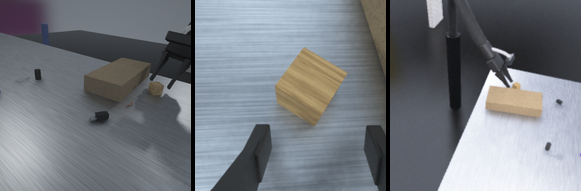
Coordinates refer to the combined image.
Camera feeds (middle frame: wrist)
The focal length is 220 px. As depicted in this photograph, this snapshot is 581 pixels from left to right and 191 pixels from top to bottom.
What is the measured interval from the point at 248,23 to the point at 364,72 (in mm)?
90

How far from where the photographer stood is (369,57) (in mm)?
152

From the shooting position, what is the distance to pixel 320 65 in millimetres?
117

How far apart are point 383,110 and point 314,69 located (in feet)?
0.191

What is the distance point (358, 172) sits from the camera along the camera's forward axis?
0.125m

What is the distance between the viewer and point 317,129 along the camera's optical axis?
0.439ft

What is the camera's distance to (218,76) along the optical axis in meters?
0.145

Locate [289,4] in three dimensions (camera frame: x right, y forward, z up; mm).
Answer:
(-1, 167, 70)

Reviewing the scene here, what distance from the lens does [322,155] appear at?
129mm

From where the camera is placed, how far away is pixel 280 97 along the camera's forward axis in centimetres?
12.5

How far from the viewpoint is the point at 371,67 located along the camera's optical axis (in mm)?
149

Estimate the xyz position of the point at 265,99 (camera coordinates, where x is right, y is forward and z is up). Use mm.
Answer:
(-16, 140, -3)

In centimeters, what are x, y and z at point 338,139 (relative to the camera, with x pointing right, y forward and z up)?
(3.0, 13.2, -2.7)

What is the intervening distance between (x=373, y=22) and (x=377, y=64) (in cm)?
3.1

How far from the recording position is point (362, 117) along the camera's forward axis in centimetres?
13.7

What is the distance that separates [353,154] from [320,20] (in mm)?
100
